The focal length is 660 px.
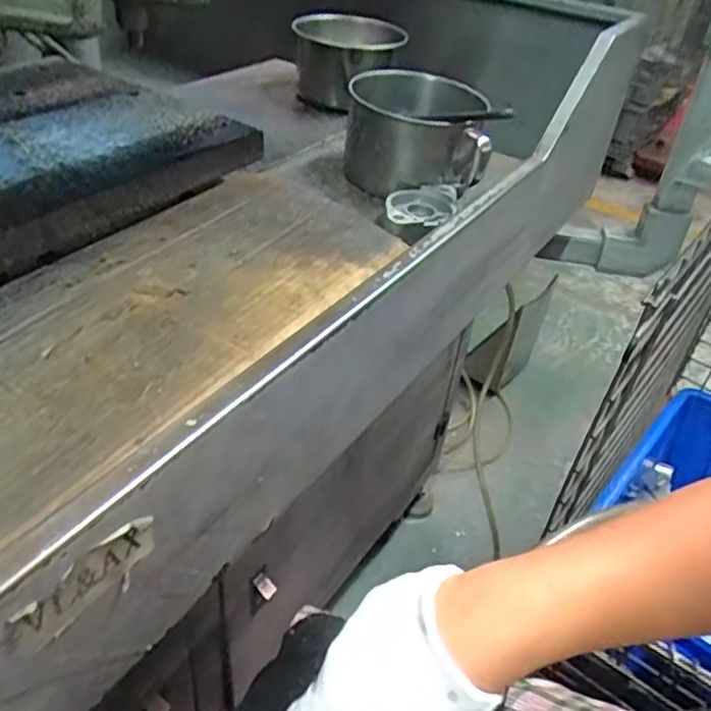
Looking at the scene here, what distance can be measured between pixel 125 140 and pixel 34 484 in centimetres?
35.1

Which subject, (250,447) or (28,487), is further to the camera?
(250,447)

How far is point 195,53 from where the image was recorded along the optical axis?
118.2 cm

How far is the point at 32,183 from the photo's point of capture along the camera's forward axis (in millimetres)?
494

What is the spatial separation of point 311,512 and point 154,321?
459 mm

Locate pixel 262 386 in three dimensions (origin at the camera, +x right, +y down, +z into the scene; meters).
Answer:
(-0.054, 0.018, 0.384)

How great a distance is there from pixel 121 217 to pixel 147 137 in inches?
3.81

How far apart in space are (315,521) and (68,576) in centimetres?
57.0

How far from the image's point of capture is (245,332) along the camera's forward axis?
43.8 cm

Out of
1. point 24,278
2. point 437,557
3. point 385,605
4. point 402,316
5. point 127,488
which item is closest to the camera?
point 127,488

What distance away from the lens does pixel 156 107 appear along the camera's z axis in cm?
64.1

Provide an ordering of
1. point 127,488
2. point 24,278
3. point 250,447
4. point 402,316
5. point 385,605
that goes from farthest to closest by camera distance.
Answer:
1. point 402,316
2. point 24,278
3. point 250,447
4. point 385,605
5. point 127,488

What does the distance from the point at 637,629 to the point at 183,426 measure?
0.252 m

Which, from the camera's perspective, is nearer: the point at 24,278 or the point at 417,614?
the point at 417,614

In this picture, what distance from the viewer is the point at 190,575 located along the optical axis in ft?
1.337

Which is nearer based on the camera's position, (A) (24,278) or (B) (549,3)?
(A) (24,278)

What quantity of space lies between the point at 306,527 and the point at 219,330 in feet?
1.529

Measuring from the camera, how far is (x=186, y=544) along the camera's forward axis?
1.274ft

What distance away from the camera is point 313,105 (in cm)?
83.6

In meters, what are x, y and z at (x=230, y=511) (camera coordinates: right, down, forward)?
(-0.079, 0.099, 0.417)

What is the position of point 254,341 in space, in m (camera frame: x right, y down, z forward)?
(-0.066, -0.009, 0.432)

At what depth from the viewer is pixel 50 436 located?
0.359 metres

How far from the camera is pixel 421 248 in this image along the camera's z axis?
0.517m
